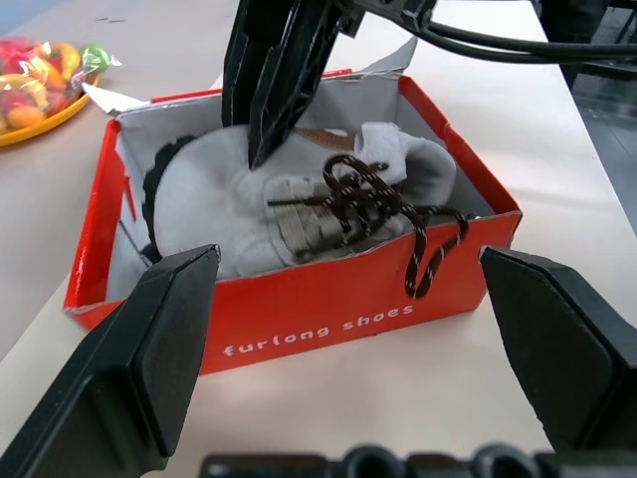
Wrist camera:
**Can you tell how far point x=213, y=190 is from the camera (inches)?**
Looks like 7.6 inches.

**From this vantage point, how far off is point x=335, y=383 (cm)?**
20.2 centimetres.

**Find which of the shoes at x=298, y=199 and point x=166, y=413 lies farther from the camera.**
The shoes at x=298, y=199, it's more distant.

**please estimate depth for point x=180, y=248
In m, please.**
Close to 0.187 metres.

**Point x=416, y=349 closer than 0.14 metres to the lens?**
no

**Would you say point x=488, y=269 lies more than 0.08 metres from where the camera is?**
yes

